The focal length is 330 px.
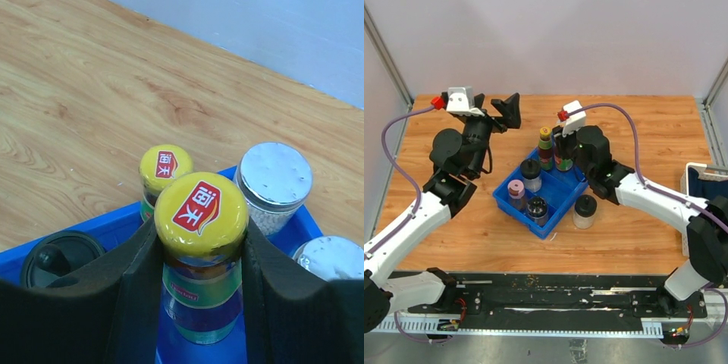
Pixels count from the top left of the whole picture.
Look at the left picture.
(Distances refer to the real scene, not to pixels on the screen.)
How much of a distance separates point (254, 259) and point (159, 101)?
0.416 meters

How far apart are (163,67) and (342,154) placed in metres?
0.299

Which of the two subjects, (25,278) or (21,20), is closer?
(25,278)

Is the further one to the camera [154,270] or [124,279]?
[154,270]

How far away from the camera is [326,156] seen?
1.429ft

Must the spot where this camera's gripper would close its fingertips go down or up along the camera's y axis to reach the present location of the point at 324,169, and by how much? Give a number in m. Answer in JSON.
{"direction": "up", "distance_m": 0.035}

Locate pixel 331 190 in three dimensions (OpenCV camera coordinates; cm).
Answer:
(19.6, 1.2, 40.9)

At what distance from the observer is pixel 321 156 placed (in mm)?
434

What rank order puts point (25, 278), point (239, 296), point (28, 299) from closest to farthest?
point (28, 299) < point (239, 296) < point (25, 278)

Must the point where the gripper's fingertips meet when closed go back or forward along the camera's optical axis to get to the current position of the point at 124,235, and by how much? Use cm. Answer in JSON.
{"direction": "forward", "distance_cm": 16.8}

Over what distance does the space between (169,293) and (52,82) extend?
1.435 ft

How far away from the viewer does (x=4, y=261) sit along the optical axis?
281 millimetres

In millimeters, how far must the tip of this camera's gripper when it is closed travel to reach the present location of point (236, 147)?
305

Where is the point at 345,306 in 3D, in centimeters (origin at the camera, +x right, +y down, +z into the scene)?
(1.6, 1.2, 3.1)

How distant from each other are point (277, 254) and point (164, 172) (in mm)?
110

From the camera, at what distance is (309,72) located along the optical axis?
482 mm

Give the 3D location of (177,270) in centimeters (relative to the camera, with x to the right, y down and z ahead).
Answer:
(-0.1, 3.3, 12.3)

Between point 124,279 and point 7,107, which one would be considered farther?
point 7,107

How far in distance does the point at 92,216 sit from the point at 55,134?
0.438 ft

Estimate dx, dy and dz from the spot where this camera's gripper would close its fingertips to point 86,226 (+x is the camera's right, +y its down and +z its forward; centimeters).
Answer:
(-9.2, 2.0, 14.4)

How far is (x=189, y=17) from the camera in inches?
20.75

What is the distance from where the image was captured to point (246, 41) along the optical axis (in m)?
0.503

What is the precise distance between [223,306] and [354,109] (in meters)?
0.447

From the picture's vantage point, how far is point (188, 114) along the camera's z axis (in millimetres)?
468

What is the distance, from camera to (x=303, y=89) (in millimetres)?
496

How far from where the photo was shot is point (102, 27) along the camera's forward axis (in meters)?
0.557

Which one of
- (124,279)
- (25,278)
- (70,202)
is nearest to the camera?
(124,279)
